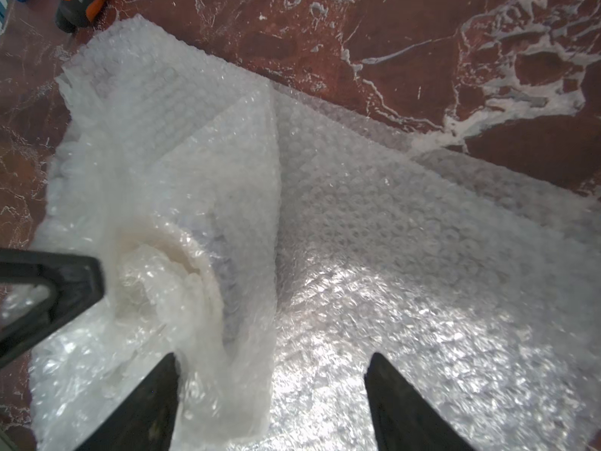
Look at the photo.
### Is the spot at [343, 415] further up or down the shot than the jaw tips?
Down

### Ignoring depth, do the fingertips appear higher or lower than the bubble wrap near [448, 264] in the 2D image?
Lower

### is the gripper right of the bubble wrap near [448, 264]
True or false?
False

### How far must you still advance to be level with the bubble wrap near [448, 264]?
Around 74 millimeters

